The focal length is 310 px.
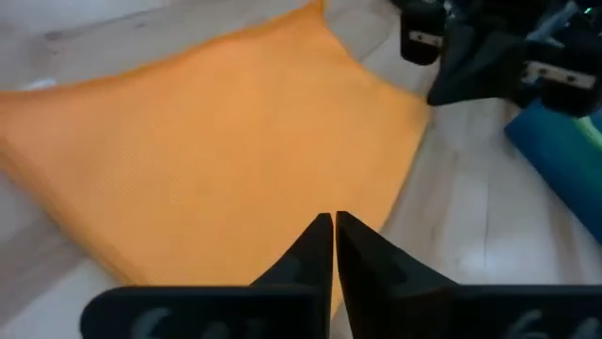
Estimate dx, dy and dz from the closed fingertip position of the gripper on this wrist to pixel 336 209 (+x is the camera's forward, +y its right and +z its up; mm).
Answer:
(110, 13, -7)

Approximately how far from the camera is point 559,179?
1.337 ft

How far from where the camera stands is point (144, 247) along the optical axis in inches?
5.69

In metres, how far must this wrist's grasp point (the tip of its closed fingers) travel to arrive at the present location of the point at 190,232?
0.086

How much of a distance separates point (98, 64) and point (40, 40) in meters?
0.033

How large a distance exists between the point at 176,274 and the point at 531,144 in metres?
0.482

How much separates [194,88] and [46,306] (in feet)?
0.511

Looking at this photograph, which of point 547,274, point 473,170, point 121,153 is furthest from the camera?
point 473,170

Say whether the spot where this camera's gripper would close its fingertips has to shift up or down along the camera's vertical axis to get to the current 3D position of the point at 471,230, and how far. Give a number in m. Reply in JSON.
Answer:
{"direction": "down", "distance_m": 0.034}

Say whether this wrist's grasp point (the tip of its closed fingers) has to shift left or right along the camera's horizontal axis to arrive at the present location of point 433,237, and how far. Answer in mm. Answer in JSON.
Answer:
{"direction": "right", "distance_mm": 96}

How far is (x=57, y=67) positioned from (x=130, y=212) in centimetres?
10.8

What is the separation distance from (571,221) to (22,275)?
1.729ft

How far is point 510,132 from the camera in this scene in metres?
0.444

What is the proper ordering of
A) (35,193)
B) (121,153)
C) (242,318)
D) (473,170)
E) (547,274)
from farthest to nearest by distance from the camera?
(473,170)
(547,274)
(121,153)
(35,193)
(242,318)

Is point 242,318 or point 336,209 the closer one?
point 242,318

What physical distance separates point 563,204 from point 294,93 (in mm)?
397

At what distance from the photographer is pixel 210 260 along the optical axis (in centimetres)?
15.5

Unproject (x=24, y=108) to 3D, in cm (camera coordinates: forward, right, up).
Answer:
(16.0, -14.8, 3.4)

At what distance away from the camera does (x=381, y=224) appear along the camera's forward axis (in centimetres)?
23.1

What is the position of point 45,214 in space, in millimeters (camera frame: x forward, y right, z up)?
(138, -119, -19)

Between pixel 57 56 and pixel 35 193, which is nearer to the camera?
pixel 35 193

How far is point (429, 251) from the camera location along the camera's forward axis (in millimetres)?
238

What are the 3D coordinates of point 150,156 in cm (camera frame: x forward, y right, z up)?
(17.7, -8.9, 0.9)

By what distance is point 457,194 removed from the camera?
30.2cm

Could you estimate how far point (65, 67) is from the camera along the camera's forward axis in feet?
0.606

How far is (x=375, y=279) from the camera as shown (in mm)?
62

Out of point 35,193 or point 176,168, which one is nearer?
point 35,193
